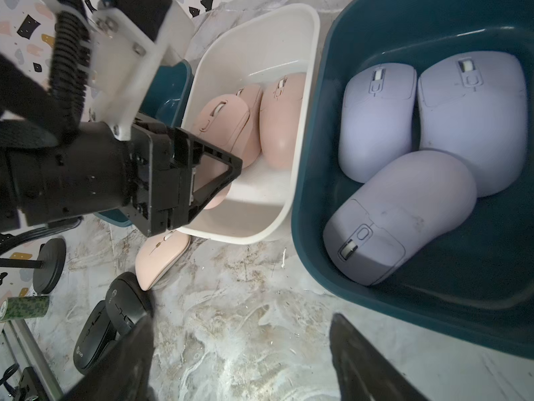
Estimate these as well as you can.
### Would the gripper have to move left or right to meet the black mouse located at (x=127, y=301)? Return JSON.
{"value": "left"}

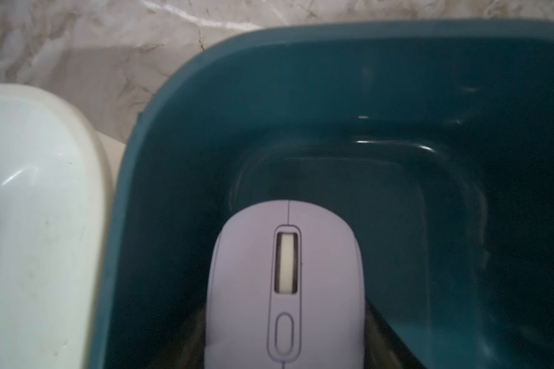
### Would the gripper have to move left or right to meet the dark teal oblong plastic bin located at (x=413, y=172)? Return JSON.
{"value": "right"}

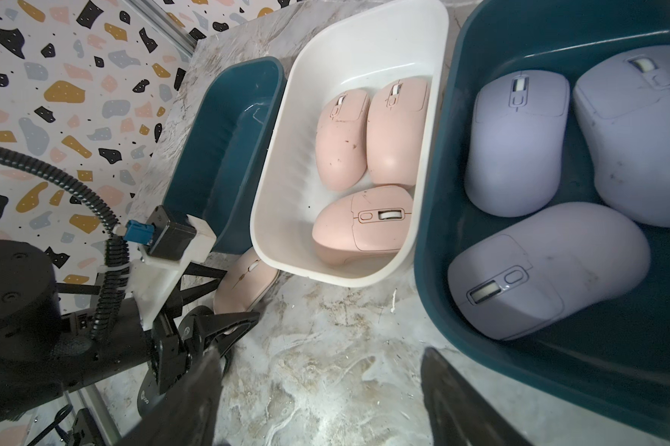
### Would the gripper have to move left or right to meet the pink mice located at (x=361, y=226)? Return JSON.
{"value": "right"}

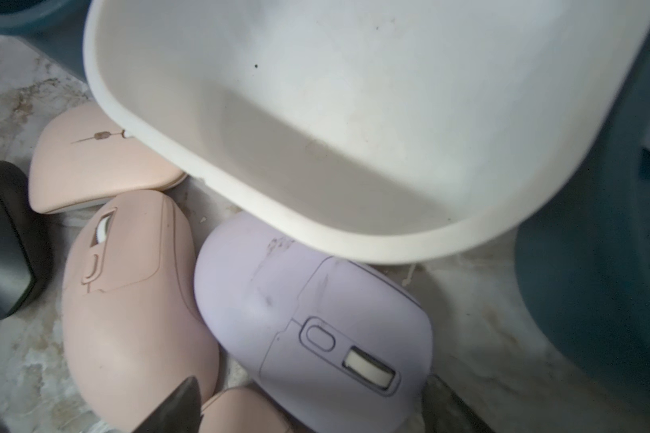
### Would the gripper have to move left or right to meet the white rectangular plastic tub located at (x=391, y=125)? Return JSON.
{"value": "right"}

